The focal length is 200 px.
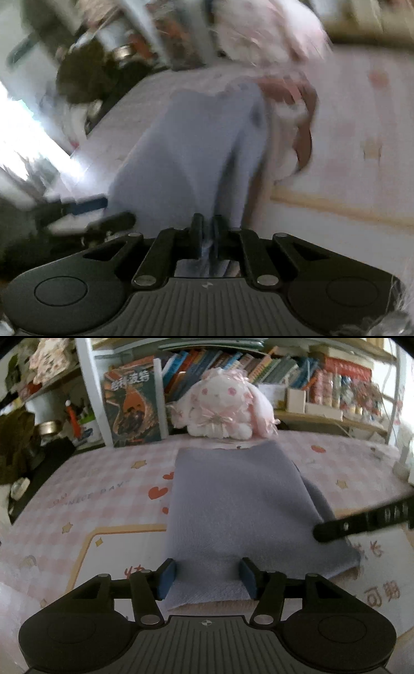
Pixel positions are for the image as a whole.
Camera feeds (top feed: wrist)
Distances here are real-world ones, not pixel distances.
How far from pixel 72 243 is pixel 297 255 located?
0.160 m

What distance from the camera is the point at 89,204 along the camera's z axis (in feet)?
0.693

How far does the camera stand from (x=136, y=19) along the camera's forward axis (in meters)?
0.468

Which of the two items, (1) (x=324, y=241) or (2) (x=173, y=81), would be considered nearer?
(1) (x=324, y=241)

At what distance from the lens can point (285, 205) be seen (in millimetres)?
172

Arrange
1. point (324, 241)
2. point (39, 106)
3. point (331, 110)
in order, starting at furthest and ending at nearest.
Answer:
point (39, 106), point (331, 110), point (324, 241)

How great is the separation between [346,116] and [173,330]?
0.810 feet

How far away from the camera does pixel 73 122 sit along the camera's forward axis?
0.712 m

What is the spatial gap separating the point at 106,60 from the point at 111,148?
493 millimetres

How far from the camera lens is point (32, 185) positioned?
6.862ft

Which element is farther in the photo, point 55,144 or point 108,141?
point 55,144

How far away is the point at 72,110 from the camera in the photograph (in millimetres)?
723

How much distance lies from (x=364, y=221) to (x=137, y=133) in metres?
0.411

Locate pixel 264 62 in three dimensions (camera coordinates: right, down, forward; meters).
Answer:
(0.105, -0.192, 0.335)

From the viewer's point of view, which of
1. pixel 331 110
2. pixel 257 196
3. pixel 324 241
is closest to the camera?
pixel 324 241

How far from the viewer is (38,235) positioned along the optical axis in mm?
131

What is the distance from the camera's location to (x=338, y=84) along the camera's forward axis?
8.98 inches

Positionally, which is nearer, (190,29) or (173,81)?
(190,29)

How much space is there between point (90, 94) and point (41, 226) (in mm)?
674

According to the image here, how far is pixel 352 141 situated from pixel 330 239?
104 millimetres

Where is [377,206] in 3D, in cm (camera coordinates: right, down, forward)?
(13.9, 3.1, 12.5)

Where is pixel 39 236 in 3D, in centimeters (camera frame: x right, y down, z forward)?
(-14.7, 6.0, 13.1)

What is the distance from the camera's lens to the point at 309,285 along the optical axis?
0.049 metres
